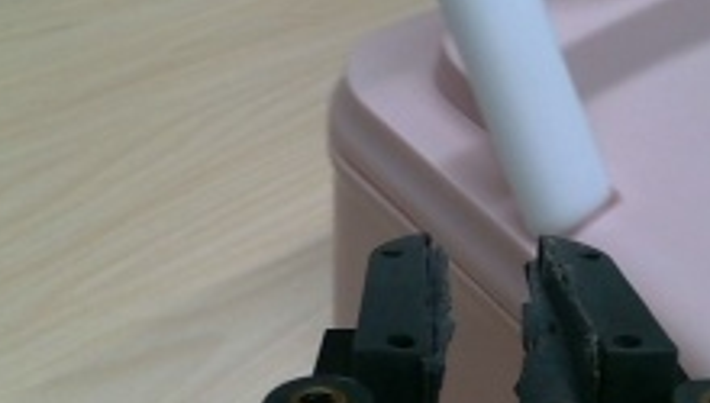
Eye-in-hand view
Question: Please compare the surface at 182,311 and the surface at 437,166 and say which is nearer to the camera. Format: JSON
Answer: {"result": "surface at 437,166"}

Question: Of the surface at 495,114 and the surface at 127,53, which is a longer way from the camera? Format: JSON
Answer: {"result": "surface at 127,53"}

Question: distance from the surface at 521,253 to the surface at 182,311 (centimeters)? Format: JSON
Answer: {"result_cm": 19.4}

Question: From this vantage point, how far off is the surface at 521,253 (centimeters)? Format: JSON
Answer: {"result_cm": 13.9}

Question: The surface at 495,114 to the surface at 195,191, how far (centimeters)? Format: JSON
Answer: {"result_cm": 24.1}

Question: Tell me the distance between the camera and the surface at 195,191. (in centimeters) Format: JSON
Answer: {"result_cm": 34.9}

